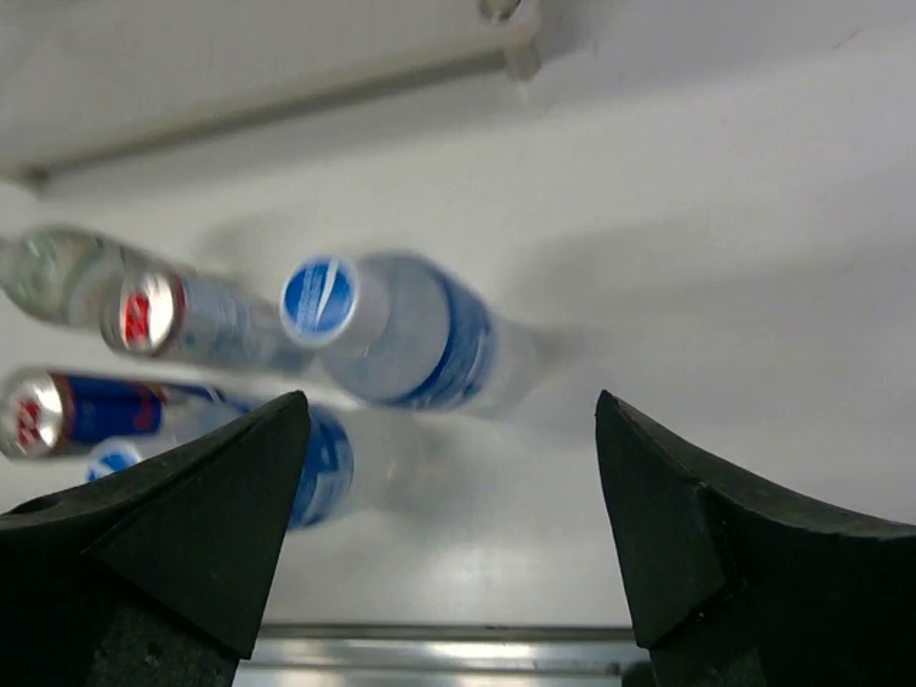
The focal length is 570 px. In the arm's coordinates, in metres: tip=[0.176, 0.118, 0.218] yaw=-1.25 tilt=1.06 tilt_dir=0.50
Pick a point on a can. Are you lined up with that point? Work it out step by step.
Can: at (163, 315)
Spot straight below the gripper: (568, 420)
Offset right in the image: about -0.185 m
Offset up in the image: about 0.052 m
Image right, in the arm's axes = (cos(yaw), sin(yaw)) = (cos(-1.25), sin(-1.25)) = (0.315, -0.949)
Image up, in the arm's axes = (-sin(yaw), cos(yaw)) = (0.949, 0.315)
Move = offset right * image right + offset up * image up = -0.185 * (0.315, -0.949) + 0.052 * (0.949, 0.315) = (-0.009, 0.192) m
Target = tip + move = (0.176, 0.118) + (-0.009, 0.192) = (0.167, 0.310) m
Length of the move = sqrt((-0.009)^2 + 0.192^2) = 0.192 m
Lined up (within 0.02 m)? 0.192 >= 0.02, so no
